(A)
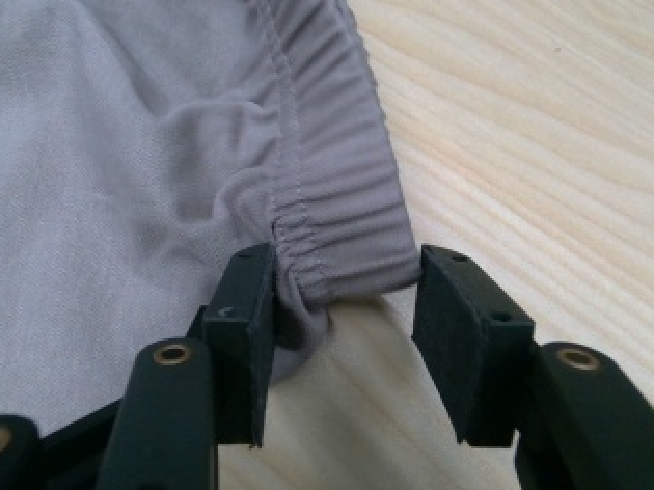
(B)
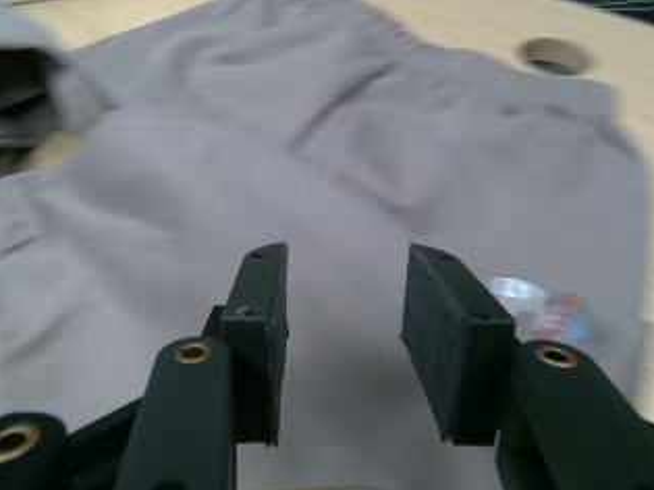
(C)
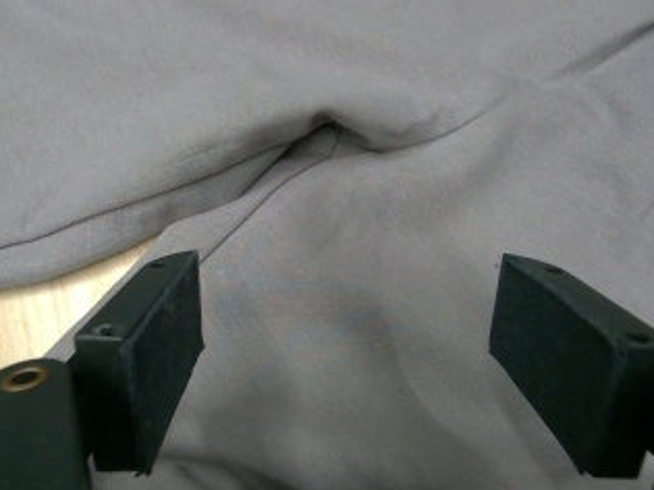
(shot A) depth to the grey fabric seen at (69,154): 99 millimeters
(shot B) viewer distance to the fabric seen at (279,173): 250 millimeters
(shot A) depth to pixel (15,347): 84 millimeters
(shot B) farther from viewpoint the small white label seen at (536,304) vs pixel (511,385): the small white label seen at (536,304)
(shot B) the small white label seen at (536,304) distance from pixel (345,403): 97 millimeters
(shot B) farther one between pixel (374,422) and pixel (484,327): pixel (374,422)
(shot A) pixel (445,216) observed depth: 132 millimeters
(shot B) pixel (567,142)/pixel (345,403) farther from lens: pixel (567,142)
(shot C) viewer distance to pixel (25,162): 152 millimeters
